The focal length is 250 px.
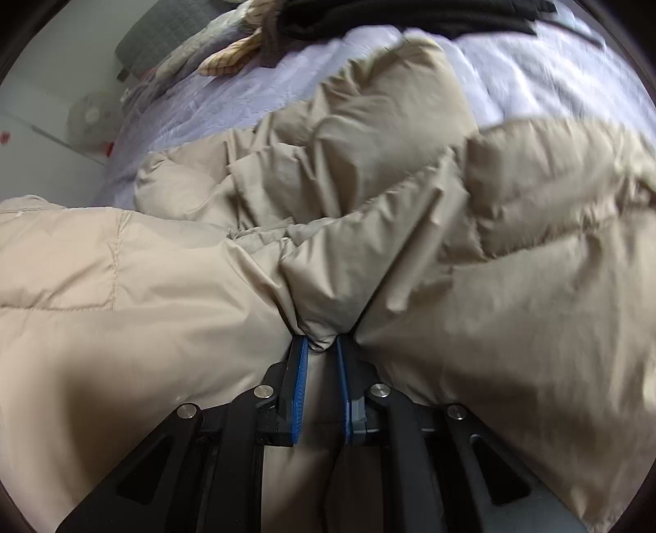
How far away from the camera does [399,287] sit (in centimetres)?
10.0

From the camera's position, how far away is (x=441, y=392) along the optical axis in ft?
0.261

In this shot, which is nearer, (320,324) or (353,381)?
(353,381)

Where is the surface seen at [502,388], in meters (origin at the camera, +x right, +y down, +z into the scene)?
(0.058, 0.035, 0.060)

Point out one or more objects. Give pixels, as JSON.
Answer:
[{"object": "beige puffer jacket", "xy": [512, 254]}, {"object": "grey padded headboard", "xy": [171, 37]}, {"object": "white fan", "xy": [92, 118]}, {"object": "lavender bedspread", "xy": [533, 69]}]

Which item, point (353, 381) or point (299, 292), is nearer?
point (353, 381)

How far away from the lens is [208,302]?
0.332 feet

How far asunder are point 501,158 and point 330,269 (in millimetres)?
92

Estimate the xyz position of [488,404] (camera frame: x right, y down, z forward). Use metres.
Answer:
(0.056, 0.042, 0.063)

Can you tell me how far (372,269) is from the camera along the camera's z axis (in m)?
0.099

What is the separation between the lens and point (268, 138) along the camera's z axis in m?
0.174

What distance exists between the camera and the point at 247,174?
15.6 cm

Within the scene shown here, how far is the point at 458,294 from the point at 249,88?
405mm

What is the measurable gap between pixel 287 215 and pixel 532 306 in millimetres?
145

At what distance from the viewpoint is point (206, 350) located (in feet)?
0.309

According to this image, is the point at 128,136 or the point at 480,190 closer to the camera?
the point at 480,190

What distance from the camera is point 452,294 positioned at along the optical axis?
0.086 metres

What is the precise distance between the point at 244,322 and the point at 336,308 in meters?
0.041
